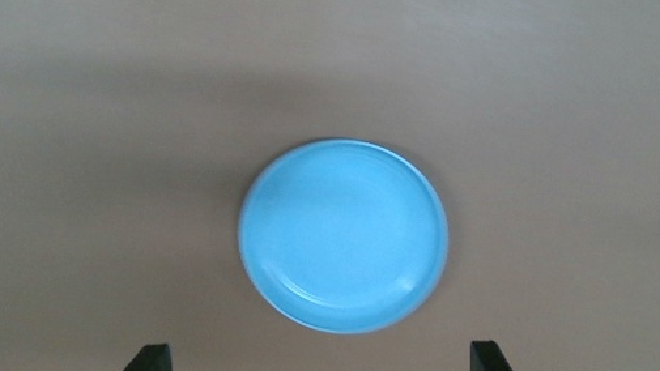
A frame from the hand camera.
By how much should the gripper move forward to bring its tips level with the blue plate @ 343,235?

Approx. 337 millimeters

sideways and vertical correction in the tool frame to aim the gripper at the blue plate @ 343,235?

1 millimeter to the right; 50 millimeters down

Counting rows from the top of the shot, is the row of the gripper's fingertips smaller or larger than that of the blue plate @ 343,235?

Larger

